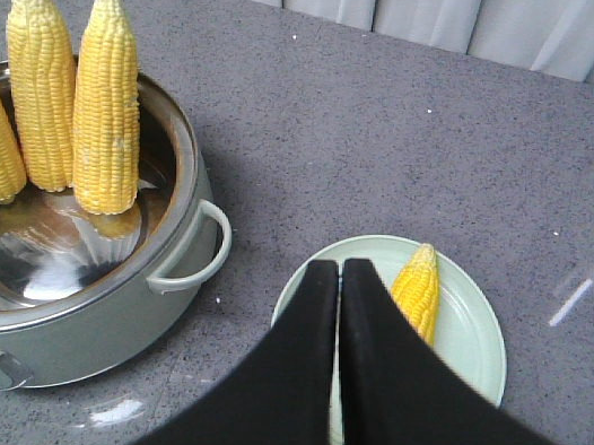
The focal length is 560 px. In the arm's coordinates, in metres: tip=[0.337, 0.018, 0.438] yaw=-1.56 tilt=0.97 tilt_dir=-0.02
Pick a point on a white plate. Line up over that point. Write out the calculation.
White plate: pixel (469, 337)
Spot straight below the gripper: below the picture
Error right in the picture ≈ 0.131 m
Error up in the picture ≈ 0.100 m
Picture right, in the arm's axes = (cos(yaw), sin(yaw)) = (cos(-1.56), sin(-1.56)) = (0.011, -1.000)
Picture up, in the arm's axes = (-sin(yaw), cos(yaw)) = (1.000, 0.011)
Move = error right × picture right + error up × picture up = 0.131 × (0.011, -1.000) + 0.100 × (1.000, 0.011) = (0.101, -0.130) m
Goal = tip + move = (0.337, 0.018) + (0.101, -0.130) = (0.438, -0.112) m
Distance to move = √(0.101² + (-0.130)²) = 0.165 m
Lined up before the move (within 0.02 m)? 0.165 ≥ 0.02, so no
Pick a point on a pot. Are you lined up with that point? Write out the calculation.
Pot: pixel (79, 294)
Spot straight below the gripper: below the picture
Error right in the picture ≈ -0.148 m
Error up in the picture ≈ 0.086 m
Picture right, in the arm's axes = (cos(yaw), sin(yaw)) = (cos(-1.56), sin(-1.56)) = (0.011, -1.000)
Picture up, in the arm's axes = (-sin(yaw), cos(yaw)) = (1.000, 0.011)
Move = error right × picture right + error up × picture up = -0.148 × (0.011, -1.000) + 0.086 × (1.000, 0.011) = (0.084, 0.149) m
Goal = tip + move = (0.337, 0.018) + (0.084, 0.149) = (0.421, 0.167) m
Distance to move = √(0.084² + 0.149²) = 0.171 m
Lined up (within 0.02 m)? 0.171 ≥ 0.02, so no
